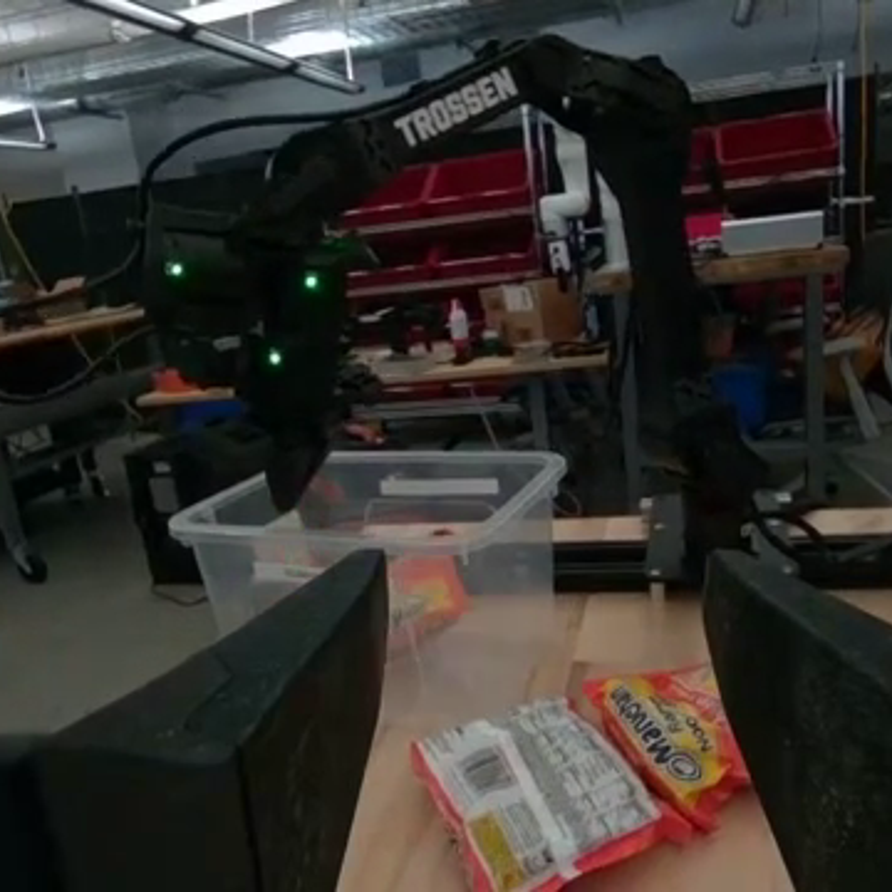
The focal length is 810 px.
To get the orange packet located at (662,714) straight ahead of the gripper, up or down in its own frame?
Down
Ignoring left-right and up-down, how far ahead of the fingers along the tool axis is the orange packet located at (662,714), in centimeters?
29 centimeters
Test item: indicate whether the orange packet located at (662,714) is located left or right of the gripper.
Right
